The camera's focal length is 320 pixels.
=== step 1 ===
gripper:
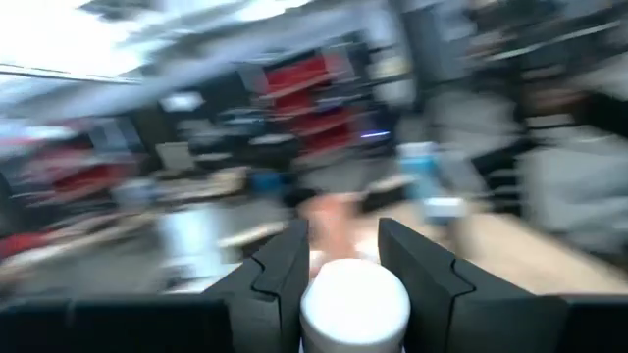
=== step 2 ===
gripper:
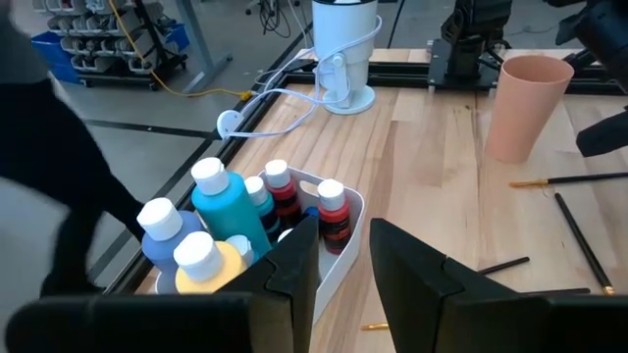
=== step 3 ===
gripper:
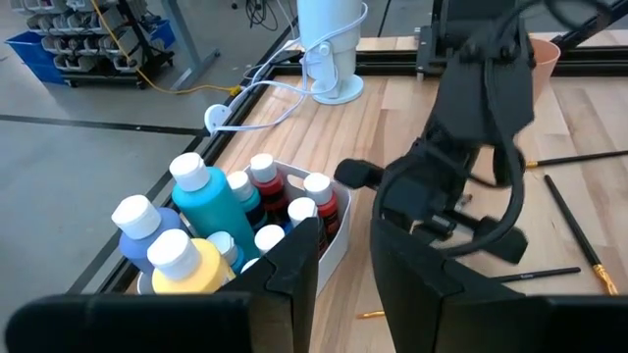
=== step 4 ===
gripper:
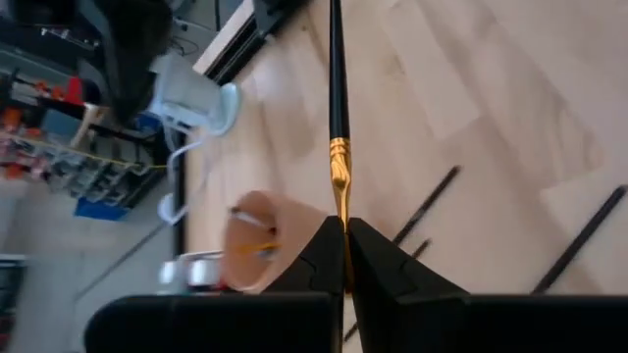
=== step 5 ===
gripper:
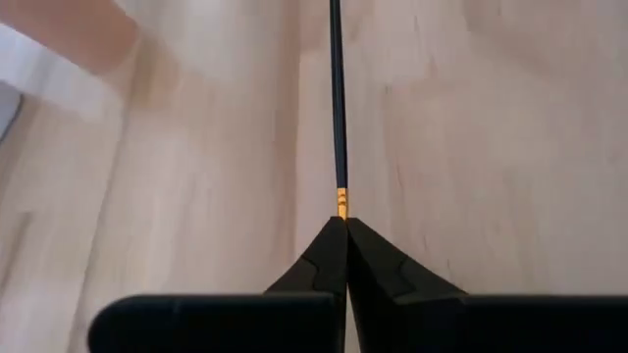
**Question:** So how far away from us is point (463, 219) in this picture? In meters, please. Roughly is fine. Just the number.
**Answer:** 0.13

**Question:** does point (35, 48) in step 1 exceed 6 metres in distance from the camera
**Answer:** no

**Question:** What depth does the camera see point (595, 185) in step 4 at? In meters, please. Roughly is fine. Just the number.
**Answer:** 0.21

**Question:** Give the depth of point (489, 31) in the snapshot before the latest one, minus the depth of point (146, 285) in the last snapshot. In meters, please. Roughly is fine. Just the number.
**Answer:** 0.12

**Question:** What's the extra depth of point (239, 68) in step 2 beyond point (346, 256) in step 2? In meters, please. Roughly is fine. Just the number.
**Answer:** 2.51

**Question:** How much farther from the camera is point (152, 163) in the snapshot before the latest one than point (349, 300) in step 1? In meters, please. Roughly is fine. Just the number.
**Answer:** 2.78

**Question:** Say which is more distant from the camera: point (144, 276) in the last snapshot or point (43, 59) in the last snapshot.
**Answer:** point (43, 59) in the last snapshot

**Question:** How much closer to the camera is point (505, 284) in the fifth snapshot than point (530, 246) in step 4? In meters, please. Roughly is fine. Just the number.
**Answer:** 0.11

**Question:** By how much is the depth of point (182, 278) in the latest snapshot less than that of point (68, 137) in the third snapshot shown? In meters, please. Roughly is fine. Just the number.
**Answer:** 2.15

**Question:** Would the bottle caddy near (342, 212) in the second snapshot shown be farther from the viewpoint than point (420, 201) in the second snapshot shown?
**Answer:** no

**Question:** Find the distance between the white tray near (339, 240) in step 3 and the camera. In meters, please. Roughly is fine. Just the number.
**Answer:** 0.32

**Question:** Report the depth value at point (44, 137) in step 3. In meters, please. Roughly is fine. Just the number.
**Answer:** 2.36

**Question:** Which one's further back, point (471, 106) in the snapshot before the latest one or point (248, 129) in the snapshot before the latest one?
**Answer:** point (248, 129) in the snapshot before the latest one

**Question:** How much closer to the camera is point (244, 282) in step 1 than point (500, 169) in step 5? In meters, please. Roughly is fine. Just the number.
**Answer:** 0.06

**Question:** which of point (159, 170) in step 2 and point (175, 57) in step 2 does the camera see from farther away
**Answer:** point (175, 57) in step 2

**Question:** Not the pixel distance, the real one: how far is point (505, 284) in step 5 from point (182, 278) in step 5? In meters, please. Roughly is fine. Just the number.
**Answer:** 0.15

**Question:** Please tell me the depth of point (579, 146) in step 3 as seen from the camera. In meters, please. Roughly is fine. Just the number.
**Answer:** 0.43

